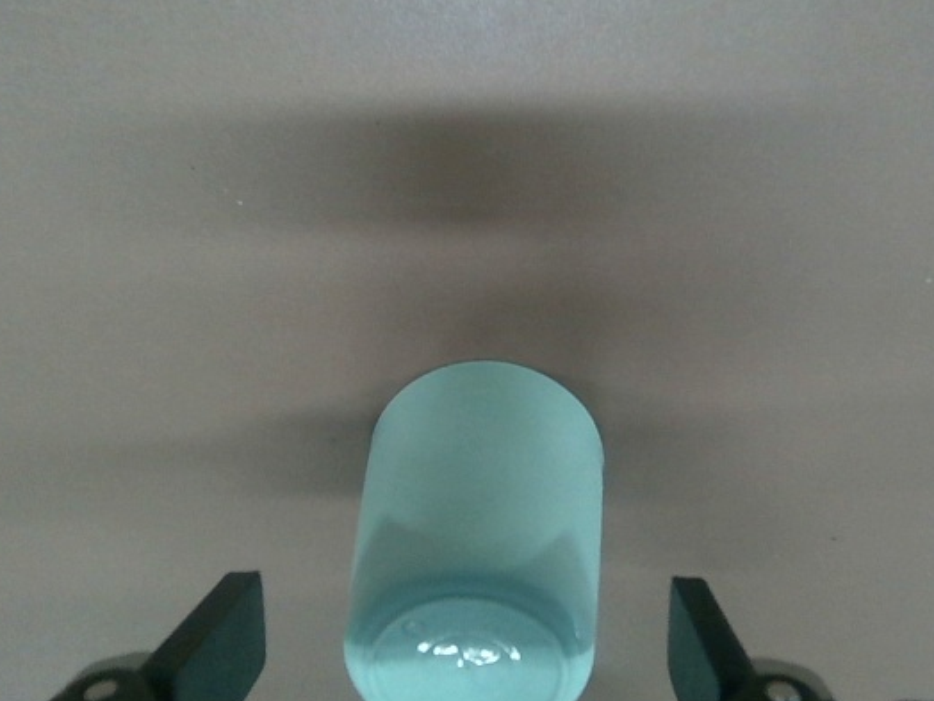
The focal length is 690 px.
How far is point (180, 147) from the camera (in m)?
0.18
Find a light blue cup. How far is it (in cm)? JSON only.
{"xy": [469, 637], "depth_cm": 14.3}
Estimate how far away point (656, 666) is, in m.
0.26
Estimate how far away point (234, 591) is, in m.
0.14
